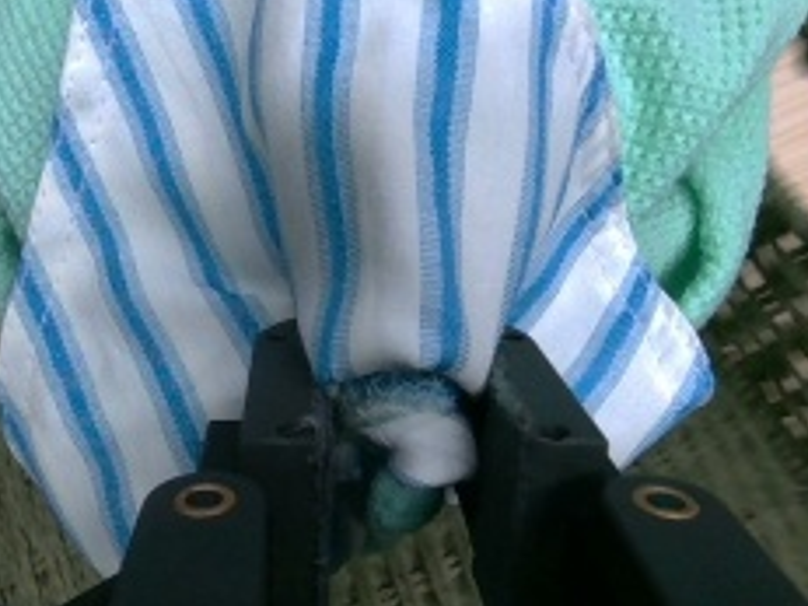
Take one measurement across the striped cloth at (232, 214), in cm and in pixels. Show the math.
Real size ≈ 7.6 cm
Opposite edges: (21, 259), (614, 134)
Apparent size = sqrt((614 - 21)^2 + (259 - 134)^2) = 606 px
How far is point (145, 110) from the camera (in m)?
0.09
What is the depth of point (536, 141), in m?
0.08
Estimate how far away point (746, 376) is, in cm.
23.1
